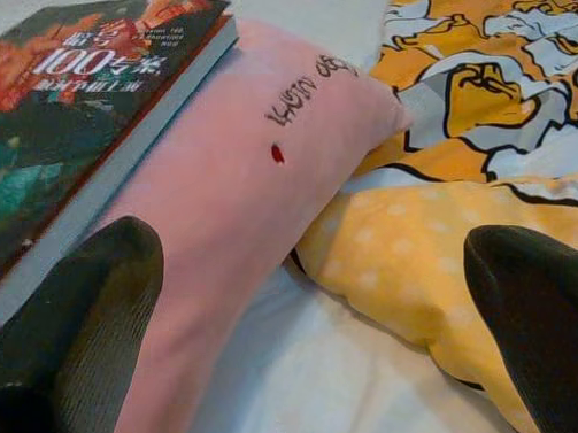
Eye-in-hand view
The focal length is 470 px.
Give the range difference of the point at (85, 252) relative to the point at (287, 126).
approximately -17 centimeters
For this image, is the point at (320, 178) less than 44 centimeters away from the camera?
yep
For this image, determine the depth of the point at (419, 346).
approximately 26 centimeters
